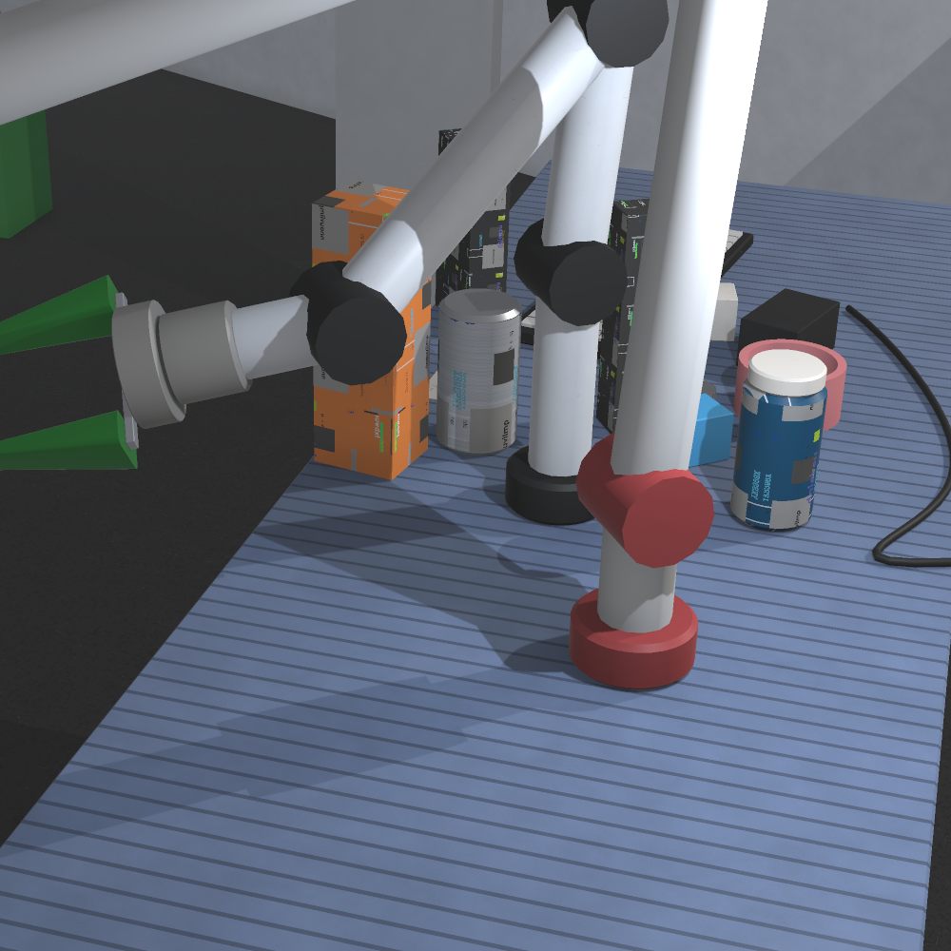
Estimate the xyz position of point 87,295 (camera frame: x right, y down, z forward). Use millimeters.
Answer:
(-257, -119, 1232)

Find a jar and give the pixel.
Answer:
[779,439]

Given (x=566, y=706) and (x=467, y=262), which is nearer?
(x=566, y=706)

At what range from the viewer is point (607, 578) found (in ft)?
3.95

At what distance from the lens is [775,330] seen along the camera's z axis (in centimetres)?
164.7

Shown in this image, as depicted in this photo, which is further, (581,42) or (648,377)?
(581,42)

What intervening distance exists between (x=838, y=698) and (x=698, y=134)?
0.39 m

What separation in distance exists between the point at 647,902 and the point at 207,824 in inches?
10.10

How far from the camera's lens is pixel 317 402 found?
4.801ft

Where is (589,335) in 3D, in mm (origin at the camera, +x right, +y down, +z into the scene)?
(83, -102, 1356)

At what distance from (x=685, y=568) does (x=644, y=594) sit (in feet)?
0.55

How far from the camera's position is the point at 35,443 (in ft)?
3.90

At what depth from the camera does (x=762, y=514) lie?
4.584 ft

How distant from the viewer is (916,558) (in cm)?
136.5

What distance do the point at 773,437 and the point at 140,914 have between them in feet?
1.97

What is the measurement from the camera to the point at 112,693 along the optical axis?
281.1cm

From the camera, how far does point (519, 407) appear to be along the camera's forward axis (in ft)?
5.22

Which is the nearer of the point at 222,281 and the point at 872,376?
the point at 872,376
